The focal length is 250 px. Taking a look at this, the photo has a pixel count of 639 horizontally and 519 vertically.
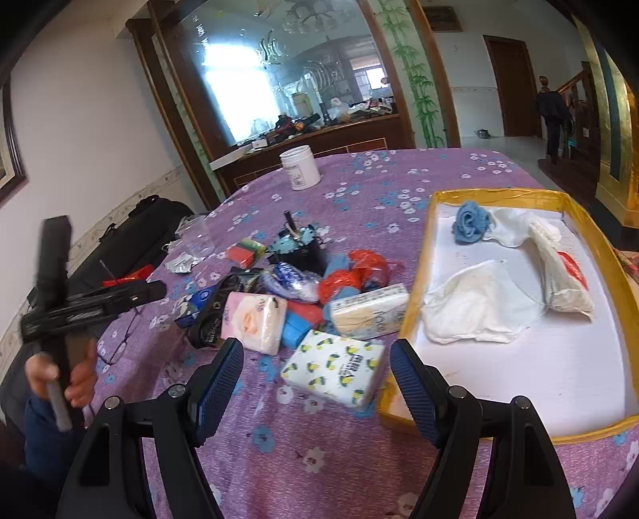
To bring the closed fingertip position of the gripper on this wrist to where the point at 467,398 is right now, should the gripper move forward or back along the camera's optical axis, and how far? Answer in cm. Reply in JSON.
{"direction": "back", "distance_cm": 6.5}

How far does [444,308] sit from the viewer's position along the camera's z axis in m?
0.184

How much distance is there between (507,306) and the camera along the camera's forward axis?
0.566 feet

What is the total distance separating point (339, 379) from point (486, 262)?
19.2 centimetres

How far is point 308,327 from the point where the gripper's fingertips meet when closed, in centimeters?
9.9

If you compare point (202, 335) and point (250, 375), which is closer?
point (250, 375)

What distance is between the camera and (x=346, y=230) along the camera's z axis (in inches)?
15.05

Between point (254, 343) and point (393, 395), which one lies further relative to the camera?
point (254, 343)

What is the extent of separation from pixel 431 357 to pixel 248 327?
0.167 metres

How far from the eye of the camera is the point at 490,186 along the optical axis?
14.23 inches

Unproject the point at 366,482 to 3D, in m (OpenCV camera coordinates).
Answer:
(0.034, 0.140, 0.119)

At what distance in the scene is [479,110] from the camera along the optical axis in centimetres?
282.8

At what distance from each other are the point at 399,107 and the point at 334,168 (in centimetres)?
69.2

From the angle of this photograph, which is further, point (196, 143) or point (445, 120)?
point (196, 143)

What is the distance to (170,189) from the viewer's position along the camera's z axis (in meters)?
1.611

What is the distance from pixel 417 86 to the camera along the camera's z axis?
0.936m

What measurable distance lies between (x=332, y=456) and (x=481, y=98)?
4.989 m

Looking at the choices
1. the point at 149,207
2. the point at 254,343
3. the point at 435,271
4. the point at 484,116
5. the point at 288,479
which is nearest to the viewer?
the point at 288,479

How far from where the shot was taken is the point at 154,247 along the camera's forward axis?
1.256 metres

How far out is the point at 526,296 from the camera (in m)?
0.170

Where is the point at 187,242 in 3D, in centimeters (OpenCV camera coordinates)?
(-27.9, -7.3, 47.9)

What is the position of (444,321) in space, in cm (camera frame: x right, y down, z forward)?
(10.5, 3.7, 17.8)

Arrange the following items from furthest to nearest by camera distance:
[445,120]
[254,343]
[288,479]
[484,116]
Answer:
1. [484,116]
2. [445,120]
3. [254,343]
4. [288,479]

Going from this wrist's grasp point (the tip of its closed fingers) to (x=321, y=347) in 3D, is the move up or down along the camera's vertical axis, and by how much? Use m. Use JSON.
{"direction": "down", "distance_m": 0.022}

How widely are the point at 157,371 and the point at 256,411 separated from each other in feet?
0.590

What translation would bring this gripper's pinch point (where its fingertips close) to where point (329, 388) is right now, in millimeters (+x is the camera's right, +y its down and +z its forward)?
(9, 46, 37)

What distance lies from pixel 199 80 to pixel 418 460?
6.816ft
